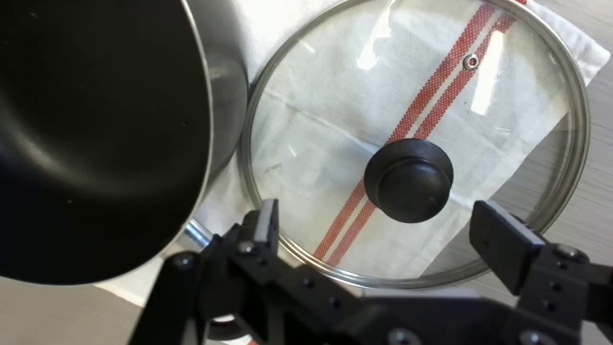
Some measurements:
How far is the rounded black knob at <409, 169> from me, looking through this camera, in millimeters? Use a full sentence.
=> Measured from the camera, the rounded black knob at <409, 169> is 222 mm away.
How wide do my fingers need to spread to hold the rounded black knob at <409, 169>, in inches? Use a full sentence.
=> The real-world width of the rounded black knob at <409, 169> is close to 2.2 in.
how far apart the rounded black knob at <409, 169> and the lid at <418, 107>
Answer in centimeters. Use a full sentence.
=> distance from the rounded black knob at <409, 169> to the lid at <418, 107> is roughly 5.9 cm
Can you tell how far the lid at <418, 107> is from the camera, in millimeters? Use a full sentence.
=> The lid at <418, 107> sits 256 mm from the camera.
